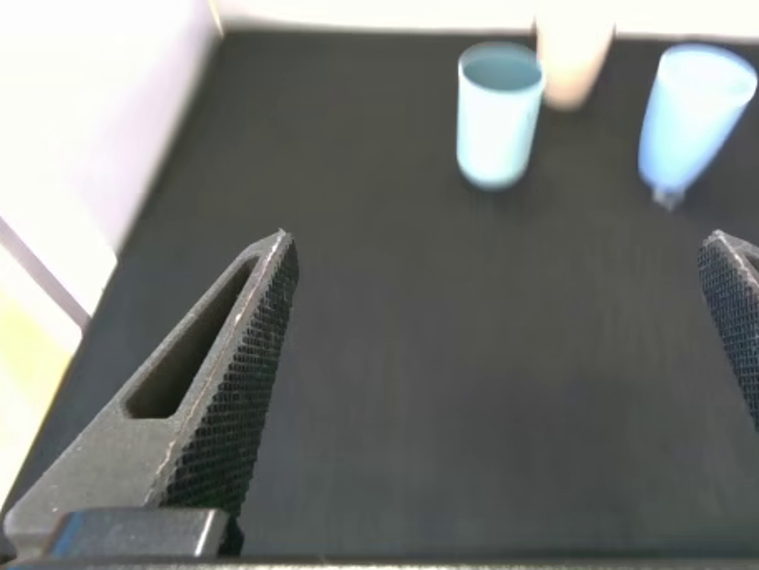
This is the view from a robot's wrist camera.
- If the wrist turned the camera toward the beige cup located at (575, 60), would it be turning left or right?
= right
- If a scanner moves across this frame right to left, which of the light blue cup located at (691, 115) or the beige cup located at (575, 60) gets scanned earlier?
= the light blue cup
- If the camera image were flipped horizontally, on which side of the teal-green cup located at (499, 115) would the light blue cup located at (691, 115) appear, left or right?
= left
